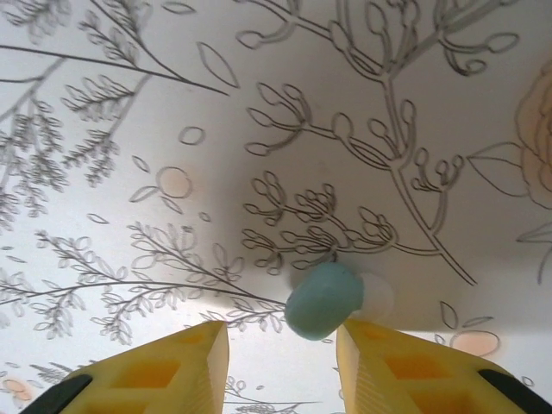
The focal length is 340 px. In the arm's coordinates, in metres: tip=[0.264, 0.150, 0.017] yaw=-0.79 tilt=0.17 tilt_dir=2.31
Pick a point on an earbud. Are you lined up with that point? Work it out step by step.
Earbud: at (326, 297)
Where the gripper would land: (286, 315)
Gap right in the picture ≈ 0.011 m
Gap up in the picture ≈ 0.014 m
Picture right, in the arm's axes = (cos(yaw), sin(yaw)) = (cos(-0.79), sin(-0.79)) = (0.704, -0.710)
Picture up, in the arm's axes = (-sin(yaw), cos(yaw)) = (0.710, 0.704)
Move = gap right × picture right + gap up × picture up = 0.011 × (0.704, -0.710) + 0.014 × (0.710, 0.704) = (0.018, 0.002) m
New position = tip + move = (0.264, 0.150) + (0.018, 0.002) = (0.282, 0.152) m
Distance to move = √(0.018² + 0.002²) = 0.018 m
Lined up (within 0.02 m)? 0.018 < 0.02, so yes
